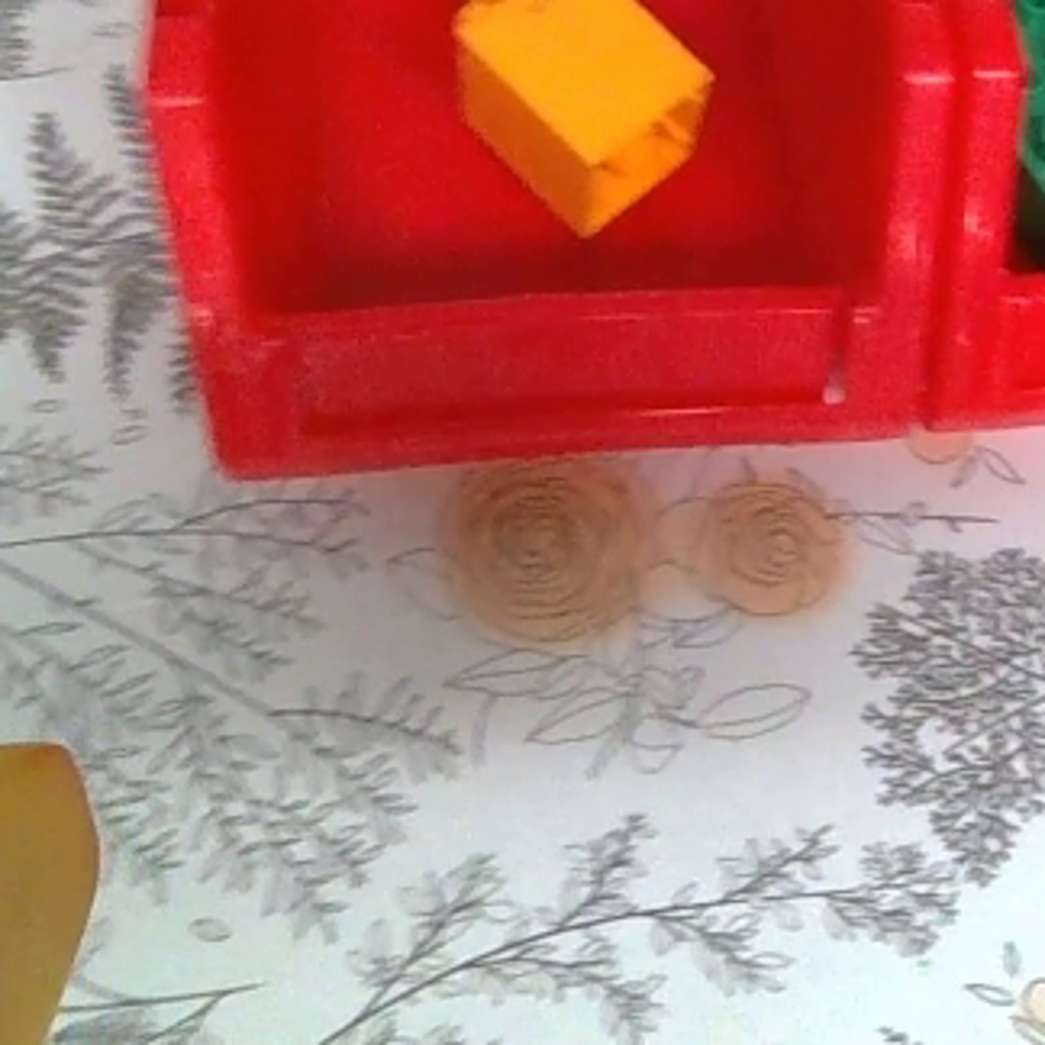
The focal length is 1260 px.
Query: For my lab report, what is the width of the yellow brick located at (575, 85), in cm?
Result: I'd put it at 5.0 cm.
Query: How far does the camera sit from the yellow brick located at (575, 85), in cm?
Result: 23.8 cm or so.
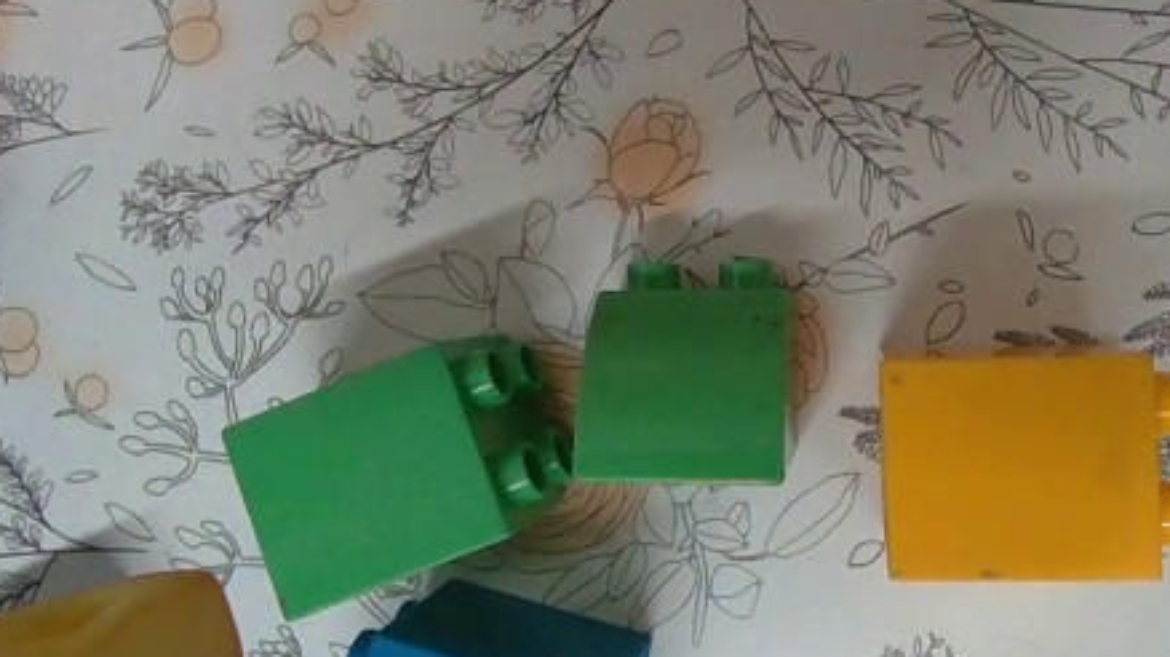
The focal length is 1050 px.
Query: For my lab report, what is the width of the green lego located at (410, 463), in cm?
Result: I'd put it at 3.1 cm.
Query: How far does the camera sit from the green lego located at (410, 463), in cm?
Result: 15.7 cm or so.
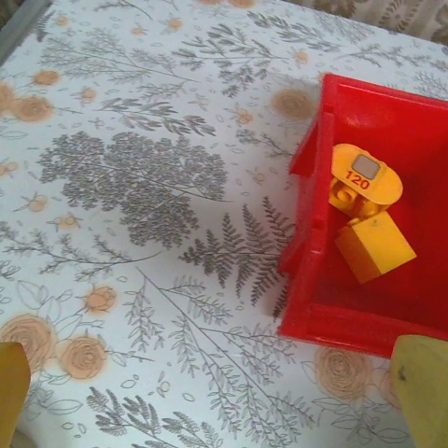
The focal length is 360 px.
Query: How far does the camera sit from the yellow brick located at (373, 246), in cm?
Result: 25.3 cm or so.
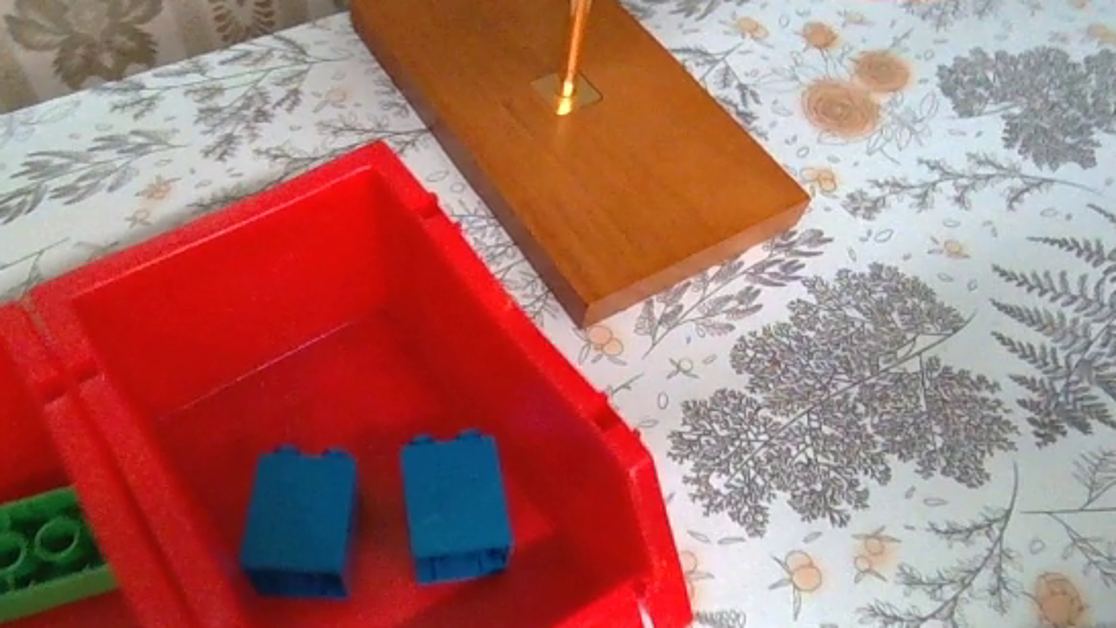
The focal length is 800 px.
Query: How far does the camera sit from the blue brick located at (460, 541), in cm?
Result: 24.8 cm or so.
